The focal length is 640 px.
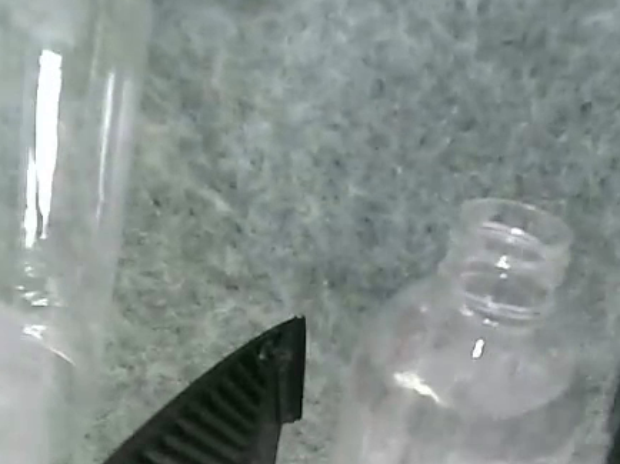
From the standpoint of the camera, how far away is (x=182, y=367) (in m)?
0.147

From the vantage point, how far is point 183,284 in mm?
138

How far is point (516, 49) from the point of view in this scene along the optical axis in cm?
10.9

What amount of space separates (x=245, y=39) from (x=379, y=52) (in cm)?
2.4

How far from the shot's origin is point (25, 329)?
147 millimetres

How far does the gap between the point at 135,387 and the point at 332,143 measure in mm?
74

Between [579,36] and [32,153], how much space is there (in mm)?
103

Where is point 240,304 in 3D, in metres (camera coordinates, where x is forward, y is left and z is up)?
(0.138, 0.015, -0.015)

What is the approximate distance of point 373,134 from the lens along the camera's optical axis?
0.391 ft

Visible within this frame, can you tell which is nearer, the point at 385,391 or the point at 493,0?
the point at 493,0

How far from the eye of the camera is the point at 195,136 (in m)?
0.124

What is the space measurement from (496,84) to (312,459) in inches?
3.79

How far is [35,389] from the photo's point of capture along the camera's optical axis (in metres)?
0.154

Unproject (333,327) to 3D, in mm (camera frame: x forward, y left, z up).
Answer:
(138, -5, -21)

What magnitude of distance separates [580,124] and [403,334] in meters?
0.056

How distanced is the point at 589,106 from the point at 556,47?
12mm

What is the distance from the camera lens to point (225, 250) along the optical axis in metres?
0.133

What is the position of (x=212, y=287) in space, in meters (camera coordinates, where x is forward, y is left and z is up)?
(0.137, 0.020, -0.012)

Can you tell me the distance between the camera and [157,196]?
13.0 cm
